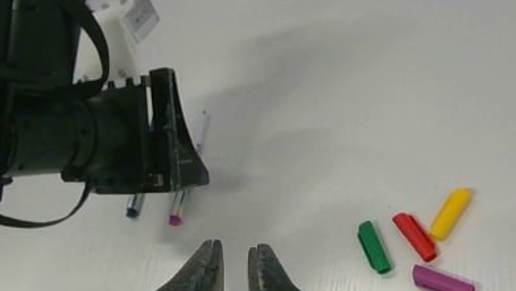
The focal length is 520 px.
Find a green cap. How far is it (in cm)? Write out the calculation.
Location: (368, 234)
Endpoints: (363, 224), (385, 273)
Span in pixels = √((385 - 363)² + (273 - 224)²) = 54 px
True span ≈ 4.2 cm
Distance = focal length × true span / span in pixels = 520 × 4.2 / 54 = 40.4 cm
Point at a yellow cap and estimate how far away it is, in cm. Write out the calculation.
Location: (455, 204)
Endpoints: (434, 237), (465, 189)
Span in pixels = √((465 - 434)² + (237 - 189)²) = 57 px
True span ≈ 4.2 cm
Distance = focal length × true span / span in pixels = 520 × 4.2 / 57 = 38.3 cm
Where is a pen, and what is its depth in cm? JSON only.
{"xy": [174, 210], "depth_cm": 49.9}
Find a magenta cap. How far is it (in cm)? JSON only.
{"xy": [429, 279], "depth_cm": 35.6}
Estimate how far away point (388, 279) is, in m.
0.378
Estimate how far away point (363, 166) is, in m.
0.435
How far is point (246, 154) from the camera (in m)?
0.501
